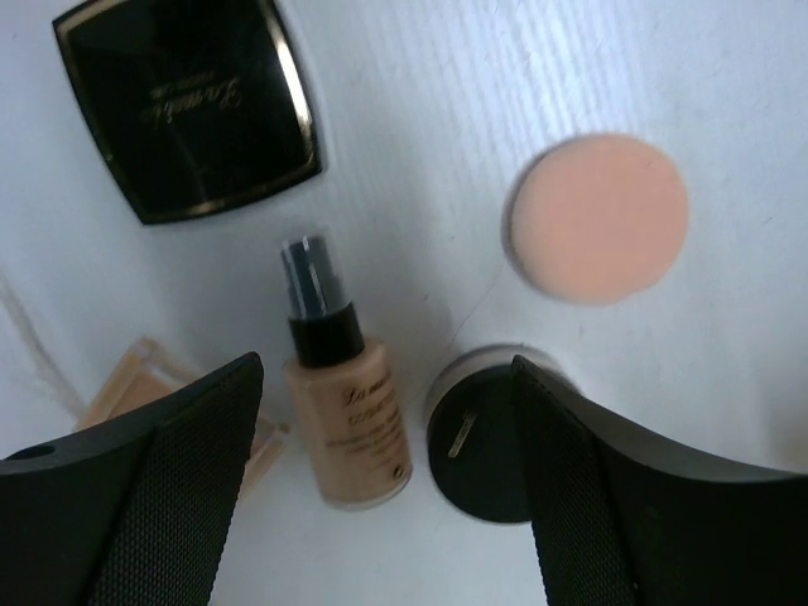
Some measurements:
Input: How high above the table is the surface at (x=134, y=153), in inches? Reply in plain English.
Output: It's 0.7 inches up.
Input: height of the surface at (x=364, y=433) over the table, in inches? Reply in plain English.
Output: Its height is 1.3 inches.
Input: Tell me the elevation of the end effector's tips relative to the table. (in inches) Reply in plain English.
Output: I'd estimate 1.5 inches.
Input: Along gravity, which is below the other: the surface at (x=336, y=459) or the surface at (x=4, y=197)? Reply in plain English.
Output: It's the surface at (x=4, y=197).
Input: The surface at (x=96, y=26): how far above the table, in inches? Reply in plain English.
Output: Its height is 0.7 inches.
